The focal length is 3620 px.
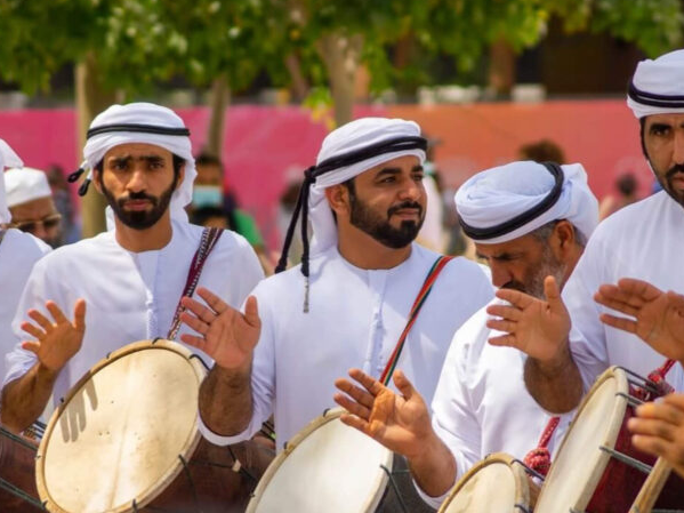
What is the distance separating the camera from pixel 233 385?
30.6 feet

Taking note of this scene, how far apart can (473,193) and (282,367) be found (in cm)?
82

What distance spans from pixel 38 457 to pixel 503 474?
2.39 m

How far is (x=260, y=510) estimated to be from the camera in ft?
29.0

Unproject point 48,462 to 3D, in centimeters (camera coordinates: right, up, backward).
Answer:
(-79, -56, -981)

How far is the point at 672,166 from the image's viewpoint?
899 centimetres

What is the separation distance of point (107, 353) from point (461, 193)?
6.11ft

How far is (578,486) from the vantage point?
6.89m

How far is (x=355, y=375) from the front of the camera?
840cm

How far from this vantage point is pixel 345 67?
825 inches

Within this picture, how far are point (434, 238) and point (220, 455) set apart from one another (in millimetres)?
12064

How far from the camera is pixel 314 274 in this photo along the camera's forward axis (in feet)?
32.8

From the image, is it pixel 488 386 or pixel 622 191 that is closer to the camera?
pixel 488 386

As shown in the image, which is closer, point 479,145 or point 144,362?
point 144,362

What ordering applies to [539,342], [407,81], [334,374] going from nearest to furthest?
[539,342] → [334,374] → [407,81]

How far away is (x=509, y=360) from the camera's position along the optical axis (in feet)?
29.7

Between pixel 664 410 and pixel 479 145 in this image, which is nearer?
pixel 664 410

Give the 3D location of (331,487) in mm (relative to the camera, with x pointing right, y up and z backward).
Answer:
(-25, -552, -8676)

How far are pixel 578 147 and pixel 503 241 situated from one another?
1130 inches

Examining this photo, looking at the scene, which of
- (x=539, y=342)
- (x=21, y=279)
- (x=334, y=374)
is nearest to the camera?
(x=539, y=342)

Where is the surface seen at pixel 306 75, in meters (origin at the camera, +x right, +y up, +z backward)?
(-0.23, 1.19, -23.99)

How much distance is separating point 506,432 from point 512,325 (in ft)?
2.79

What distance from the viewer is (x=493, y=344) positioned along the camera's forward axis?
8250 millimetres
